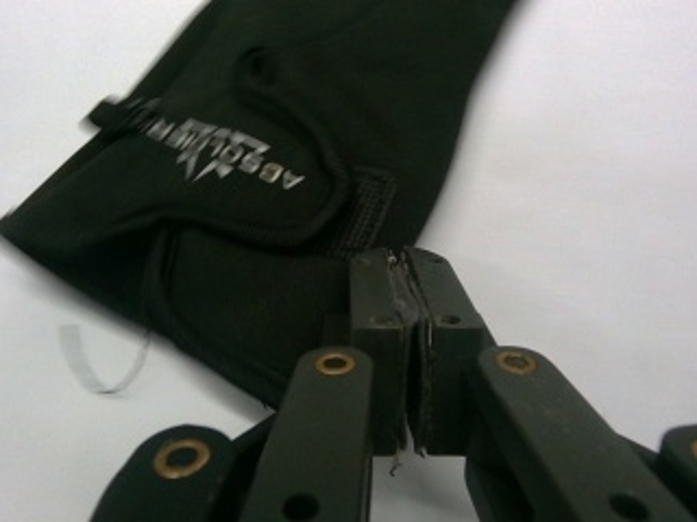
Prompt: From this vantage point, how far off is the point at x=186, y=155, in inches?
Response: Roughly 6.4 inches.

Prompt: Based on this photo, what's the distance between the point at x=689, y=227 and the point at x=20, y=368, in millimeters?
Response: approx 201 millimeters

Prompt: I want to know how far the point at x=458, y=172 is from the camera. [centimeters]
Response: That's 15.5 centimeters.

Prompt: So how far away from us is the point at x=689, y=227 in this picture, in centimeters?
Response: Roughly 14.4 centimeters from the viewpoint.

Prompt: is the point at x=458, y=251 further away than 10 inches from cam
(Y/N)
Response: N

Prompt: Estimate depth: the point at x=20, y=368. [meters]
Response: 0.132 meters from the camera.

